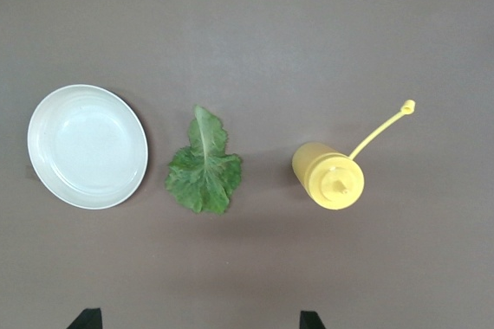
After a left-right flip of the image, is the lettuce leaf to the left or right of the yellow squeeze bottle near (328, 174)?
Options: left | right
right
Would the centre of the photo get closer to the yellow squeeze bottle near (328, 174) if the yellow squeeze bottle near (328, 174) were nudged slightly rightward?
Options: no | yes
no
